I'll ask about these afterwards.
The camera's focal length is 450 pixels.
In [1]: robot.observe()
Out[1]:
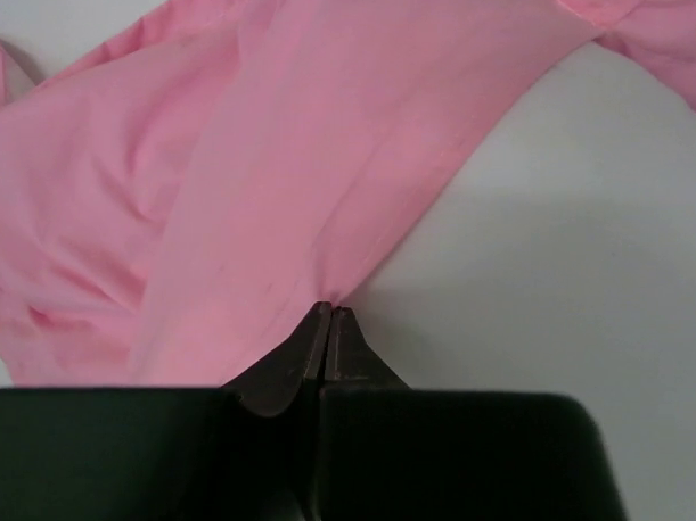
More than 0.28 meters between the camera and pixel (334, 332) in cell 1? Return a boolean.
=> false
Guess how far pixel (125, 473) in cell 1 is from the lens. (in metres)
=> 0.030
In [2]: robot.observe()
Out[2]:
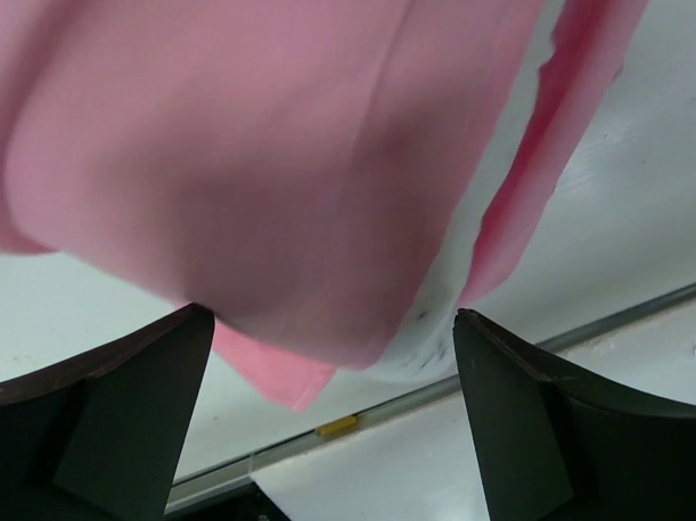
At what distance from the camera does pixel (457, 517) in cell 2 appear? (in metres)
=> 0.408
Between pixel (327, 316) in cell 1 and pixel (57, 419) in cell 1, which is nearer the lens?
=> pixel (57, 419) in cell 1
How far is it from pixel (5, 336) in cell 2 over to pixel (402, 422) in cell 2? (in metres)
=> 0.323
